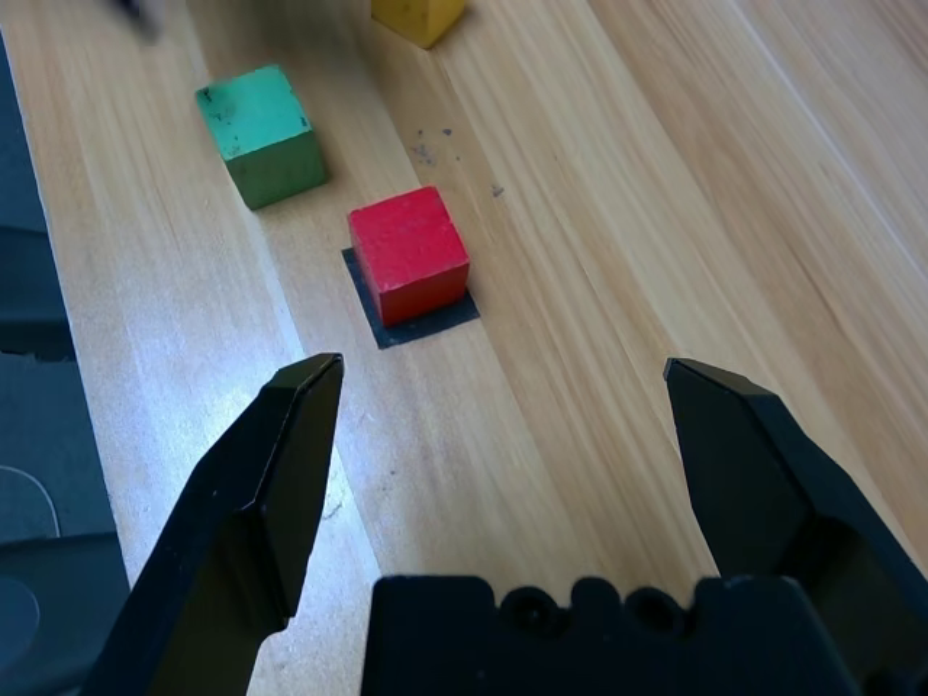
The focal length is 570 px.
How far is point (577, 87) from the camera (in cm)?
30.8
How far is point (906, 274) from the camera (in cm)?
27.8
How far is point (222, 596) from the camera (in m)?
0.07
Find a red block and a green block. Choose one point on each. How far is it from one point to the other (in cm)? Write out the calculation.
Red block: pixel (408, 245), depth ≈ 23.1 cm
Green block: pixel (255, 119), depth ≈ 24.5 cm
Difference in the image plane ≈ 8.8 cm
Depth difference = 24.5 - 23.1 = 1.4 cm
Total distance = √(difference in the image plane² + depth difference²) = √(8.8² + 1.4²) = 8.9 cm
